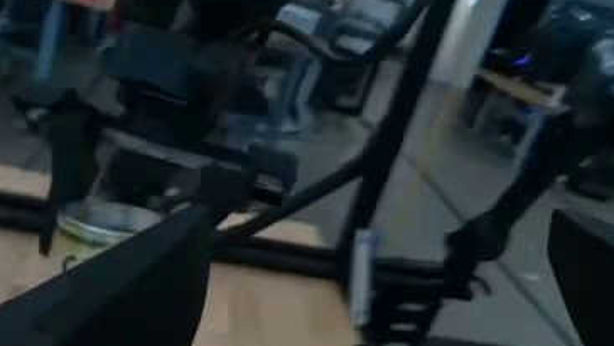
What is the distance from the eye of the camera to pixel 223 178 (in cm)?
35.0

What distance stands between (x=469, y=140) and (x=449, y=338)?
3348 millimetres

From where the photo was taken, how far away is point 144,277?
0.08 meters

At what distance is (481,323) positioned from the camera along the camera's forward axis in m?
2.67

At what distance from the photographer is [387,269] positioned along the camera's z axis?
1.02 m

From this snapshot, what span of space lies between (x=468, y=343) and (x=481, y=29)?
366.3 cm

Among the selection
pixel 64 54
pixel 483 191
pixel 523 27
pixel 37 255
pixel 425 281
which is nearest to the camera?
pixel 37 255

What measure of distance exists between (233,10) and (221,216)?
132 millimetres

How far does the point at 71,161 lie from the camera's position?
1.129 feet

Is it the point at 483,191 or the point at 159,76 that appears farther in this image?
the point at 483,191

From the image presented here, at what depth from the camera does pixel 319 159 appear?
3.92m

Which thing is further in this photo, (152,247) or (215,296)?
(215,296)

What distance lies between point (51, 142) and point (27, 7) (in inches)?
140.11

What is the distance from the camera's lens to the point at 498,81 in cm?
506.0

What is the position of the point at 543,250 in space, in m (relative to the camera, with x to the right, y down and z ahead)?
(1.678, 0.547, 3.798)

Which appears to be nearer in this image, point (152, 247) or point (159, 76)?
point (152, 247)

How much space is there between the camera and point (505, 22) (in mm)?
5165

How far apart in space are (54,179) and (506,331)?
270.8 cm

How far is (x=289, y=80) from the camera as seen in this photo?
253.7cm

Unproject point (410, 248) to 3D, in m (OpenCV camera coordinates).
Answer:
(0.596, 0.429, 3.121)

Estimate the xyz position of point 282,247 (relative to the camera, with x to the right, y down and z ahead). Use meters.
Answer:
(-0.041, 0.129, 0.979)

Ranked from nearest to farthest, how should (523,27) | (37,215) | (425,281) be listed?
(37,215), (425,281), (523,27)

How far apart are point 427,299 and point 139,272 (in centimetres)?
99.1
